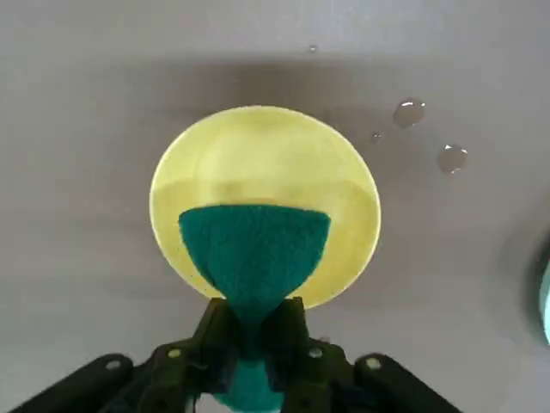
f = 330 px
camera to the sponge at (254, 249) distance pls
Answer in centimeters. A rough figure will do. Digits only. 13
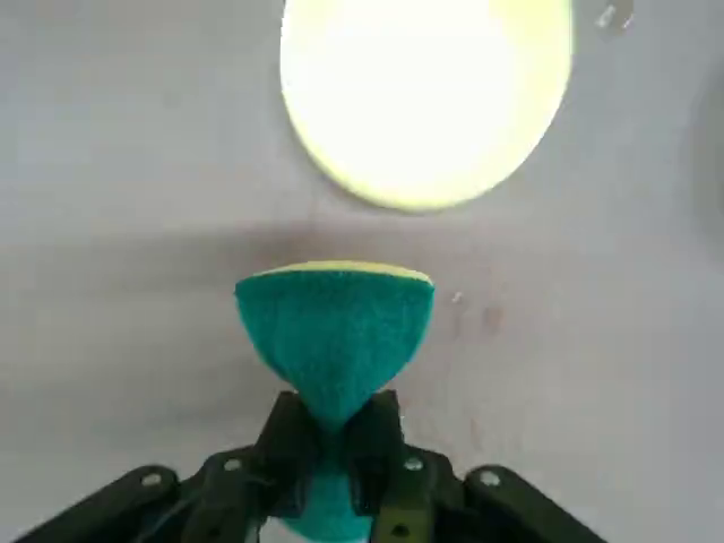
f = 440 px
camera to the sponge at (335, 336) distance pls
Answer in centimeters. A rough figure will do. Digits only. 13
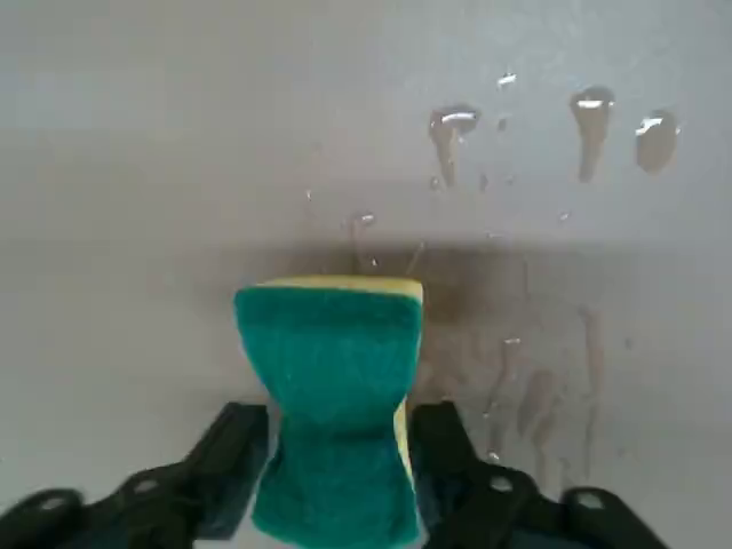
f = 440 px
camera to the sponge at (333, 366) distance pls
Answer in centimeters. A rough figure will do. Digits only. 13
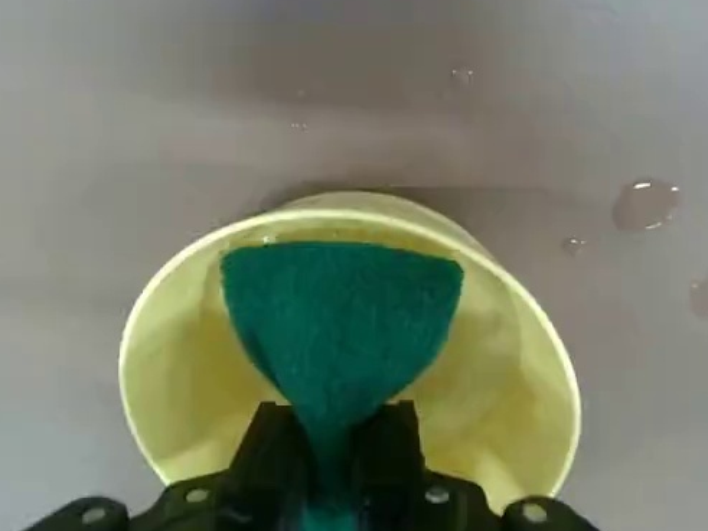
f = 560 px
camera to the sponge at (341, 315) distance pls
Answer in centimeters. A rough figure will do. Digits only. 13
